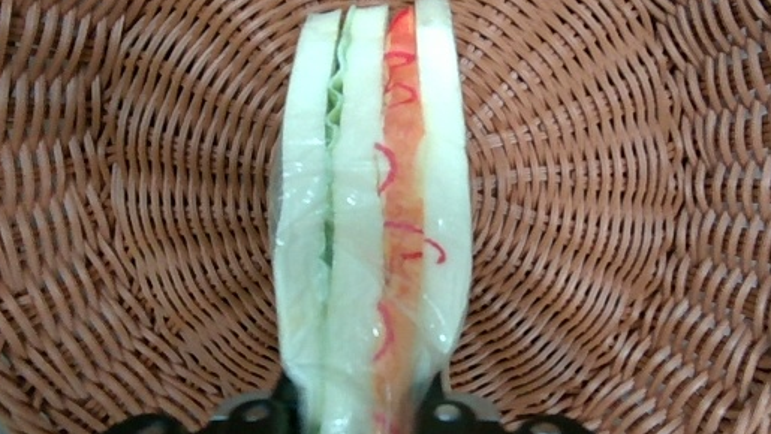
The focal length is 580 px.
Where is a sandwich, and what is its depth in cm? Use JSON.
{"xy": [372, 265], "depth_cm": 13.6}
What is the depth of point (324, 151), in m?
0.146
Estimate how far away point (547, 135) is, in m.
0.213
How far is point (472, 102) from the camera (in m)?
0.213
